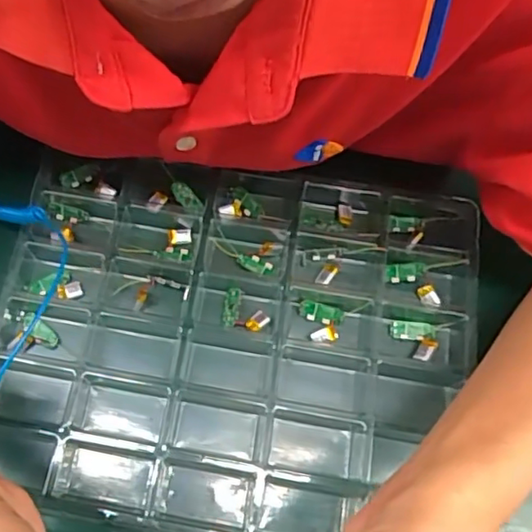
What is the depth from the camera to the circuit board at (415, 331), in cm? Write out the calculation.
Edges: (388, 328), (435, 333)
True size across the view: about 3.0 cm
Size in the image = sqrt((435 - 388)^2 + (333 - 328)^2) = 47 px
Focal length: about 590 px
Distance = focal length * true size / size in the image = 590 * 3.0 / 47 = 37.7 cm
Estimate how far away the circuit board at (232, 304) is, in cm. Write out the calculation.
Edges: (234, 287), (228, 327)
True size across the view: about 2.6 cm
Size in the image = sqrt((234 - 228)^2 + (327 - 287)^2) = 40 px
Distance = focal length * true size / size in the image = 590 * 2.6 / 40 = 38.4 cm
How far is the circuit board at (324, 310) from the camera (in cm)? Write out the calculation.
Edges: (298, 307), (343, 318)
True size across the view: about 3.0 cm
Size in the image = sqrt((343 - 298)^2 + (318 - 307)^2) = 46 px
Distance = focal length * true size / size in the image = 590 * 3.0 / 46 = 38.5 cm
